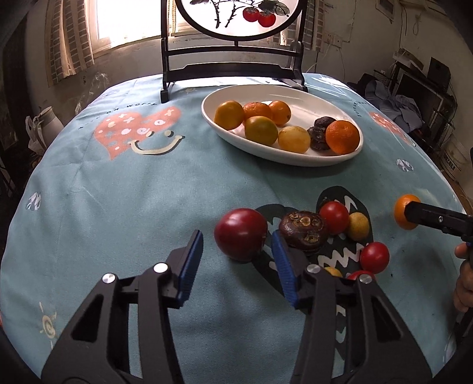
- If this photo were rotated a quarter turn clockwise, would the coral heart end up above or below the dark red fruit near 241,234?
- Above.
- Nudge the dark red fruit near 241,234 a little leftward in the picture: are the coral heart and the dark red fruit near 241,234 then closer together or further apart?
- Closer together.
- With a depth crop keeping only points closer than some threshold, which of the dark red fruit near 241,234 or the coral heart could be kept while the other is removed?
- The dark red fruit.
